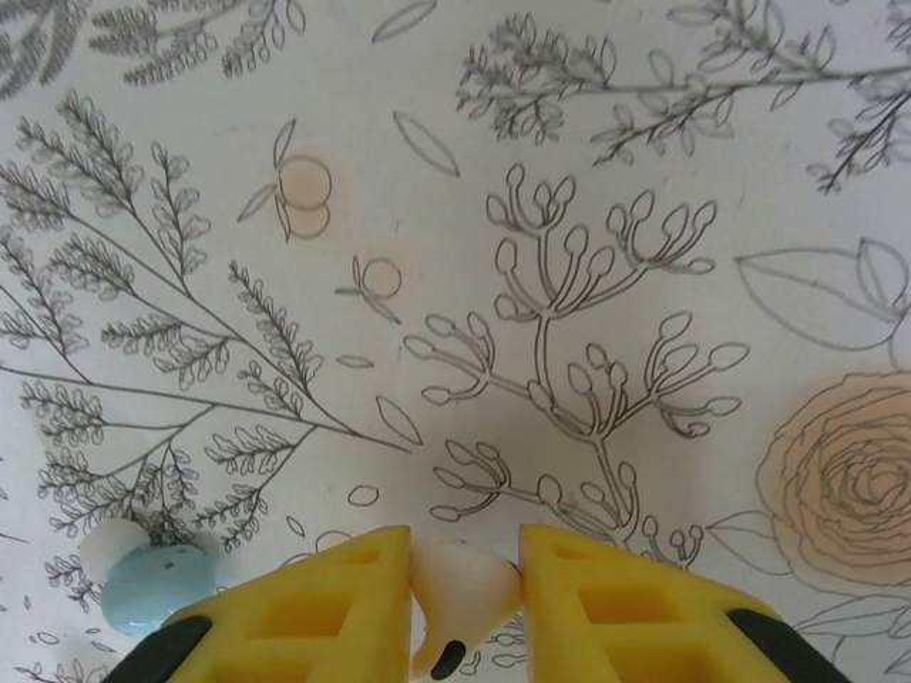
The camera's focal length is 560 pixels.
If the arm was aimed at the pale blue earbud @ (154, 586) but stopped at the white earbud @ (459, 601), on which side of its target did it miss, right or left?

right

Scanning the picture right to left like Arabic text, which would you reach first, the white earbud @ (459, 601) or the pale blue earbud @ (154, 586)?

the white earbud

